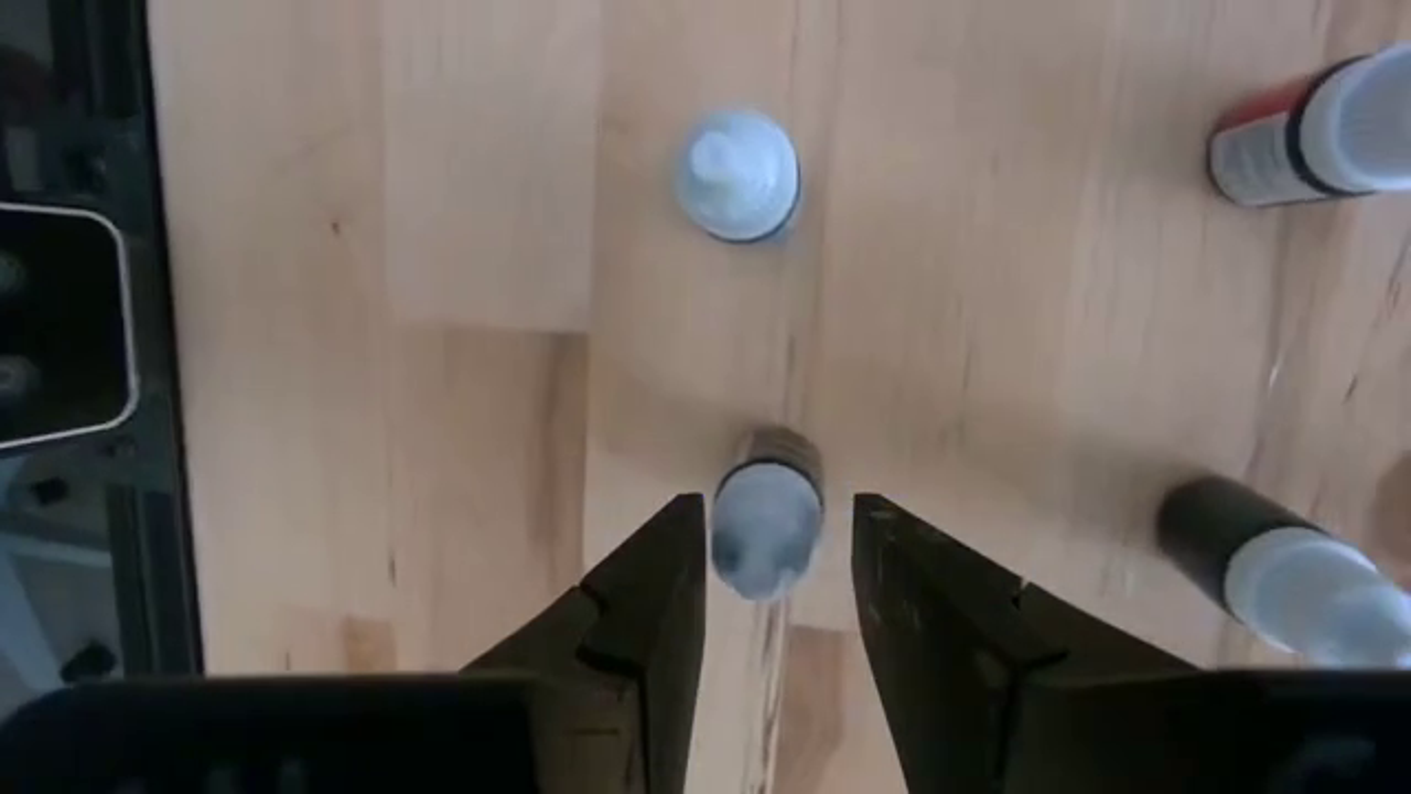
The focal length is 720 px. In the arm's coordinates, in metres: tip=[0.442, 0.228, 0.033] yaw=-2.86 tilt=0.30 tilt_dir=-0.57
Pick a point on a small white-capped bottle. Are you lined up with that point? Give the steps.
Small white-capped bottle: at (768, 519)
Going straight down, the gripper lands at: (786, 521)
Gap right in the image: about -0.002 m
Gap up in the image: about 0.001 m
Image right, in the arm's axes = (cos(yaw), sin(yaw)) = (cos(-2.86), sin(-2.86)) = (-0.961, -0.278)
Image up, in the arm's axes = (-sin(yaw), cos(yaw)) = (0.278, -0.961)
Move = gap right * image right + gap up * image up = -0.002 * (-0.961, -0.278) + 0.001 * (0.278, -0.961) = (0.002, 0.000) m
New position = tip + move = (0.442, 0.228) + (0.002, 0.000) = (0.444, 0.228) m
Length of the move = sqrt(0.002^2 + 0.000^2) = 0.002 m
Lined up (within 0.02 m)? 0.002 < 0.02, so yes
